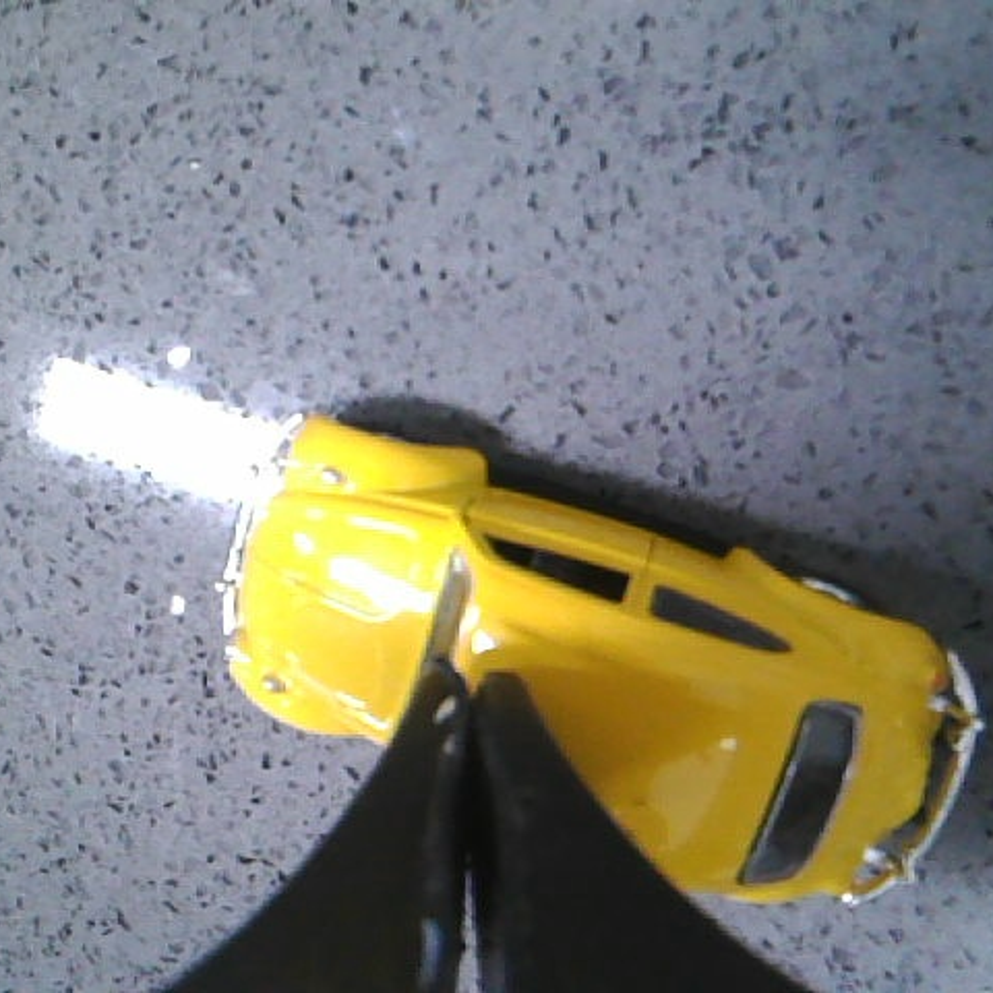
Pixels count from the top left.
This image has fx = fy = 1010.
distance from camera to the yellow beetle at (772, 733) (cm) = 13
sideways move to the yellow beetle at (772, 733) (cm) = 4 right
